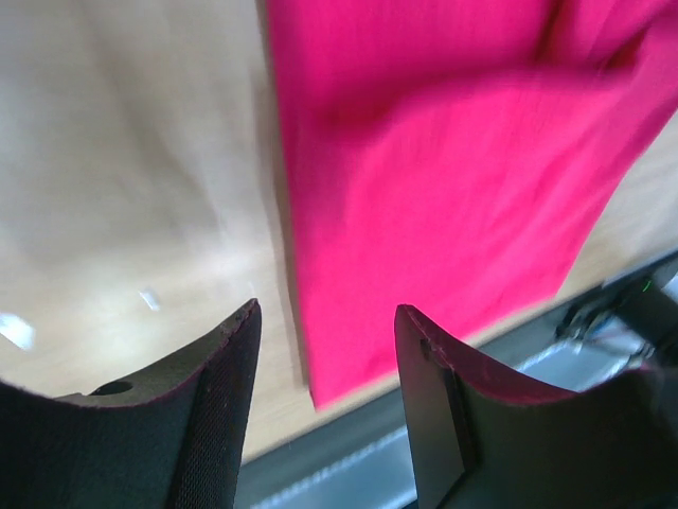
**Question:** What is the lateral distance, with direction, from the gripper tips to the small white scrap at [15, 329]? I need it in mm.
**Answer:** 117 left

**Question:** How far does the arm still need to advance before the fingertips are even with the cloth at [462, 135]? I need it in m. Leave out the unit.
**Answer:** 0.063

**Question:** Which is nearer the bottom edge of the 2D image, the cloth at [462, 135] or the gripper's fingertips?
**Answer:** the gripper's fingertips

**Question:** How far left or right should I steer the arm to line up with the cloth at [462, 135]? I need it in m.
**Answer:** 0.054 right

